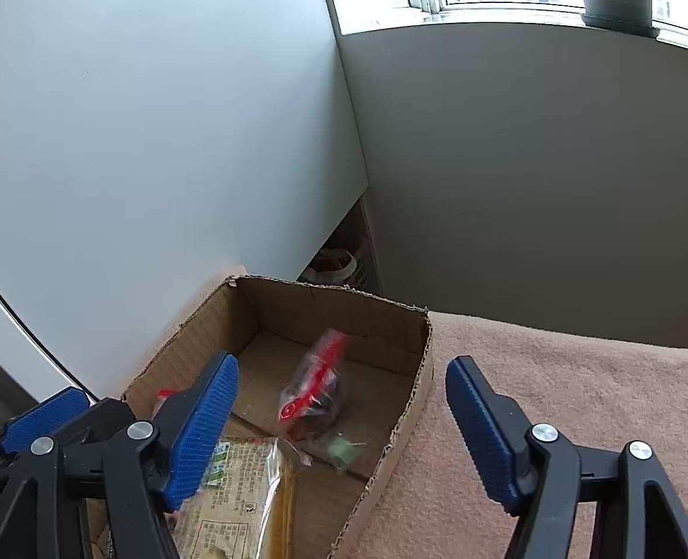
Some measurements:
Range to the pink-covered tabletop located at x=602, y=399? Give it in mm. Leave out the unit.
185
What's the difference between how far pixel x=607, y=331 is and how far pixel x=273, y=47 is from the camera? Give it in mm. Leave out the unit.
252
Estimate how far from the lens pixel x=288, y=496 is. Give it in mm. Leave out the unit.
173
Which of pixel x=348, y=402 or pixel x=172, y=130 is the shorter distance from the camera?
pixel x=348, y=402
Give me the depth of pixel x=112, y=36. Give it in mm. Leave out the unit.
221
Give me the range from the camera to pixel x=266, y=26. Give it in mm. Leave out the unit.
389
